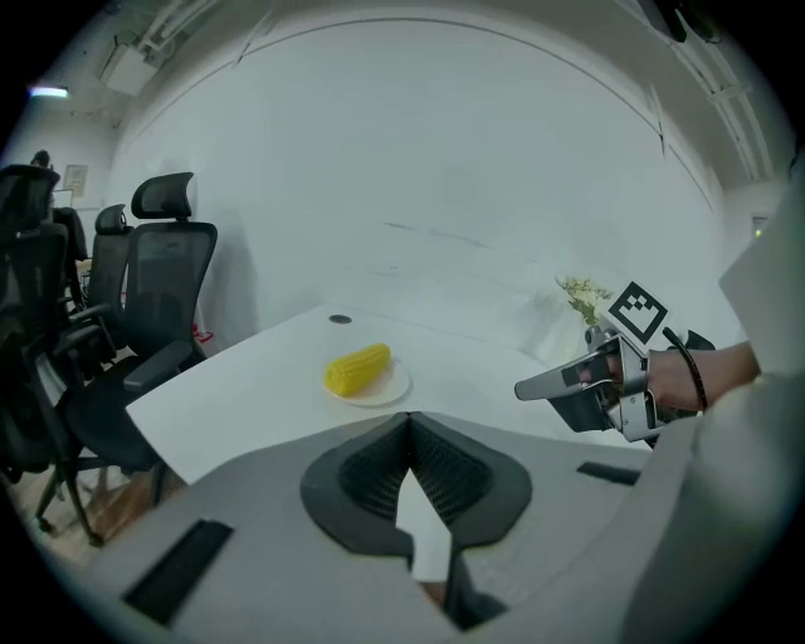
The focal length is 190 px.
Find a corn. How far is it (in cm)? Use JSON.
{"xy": [354, 372], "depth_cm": 26.4}
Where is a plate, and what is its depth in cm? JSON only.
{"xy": [393, 383], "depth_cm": 33.0}
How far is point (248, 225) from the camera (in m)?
0.635
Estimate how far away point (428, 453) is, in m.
0.085
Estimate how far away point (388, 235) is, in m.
0.605
